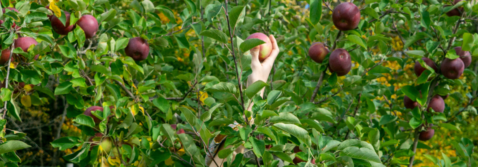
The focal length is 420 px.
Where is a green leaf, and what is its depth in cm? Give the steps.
Position in the image: (361, 153)
Edge pixels: (341, 150), (379, 158)
Size in the image = sqrt((379 - 341)**2 + (158 - 150)**2) = 39 px
Real size ~ 8.5 cm
Distance from the camera = focal length * real size / size in the image = 420 * 8.5 / 39 = 91.5 cm
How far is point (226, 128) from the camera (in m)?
1.078
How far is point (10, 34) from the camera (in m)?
1.213
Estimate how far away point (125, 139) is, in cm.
135.0
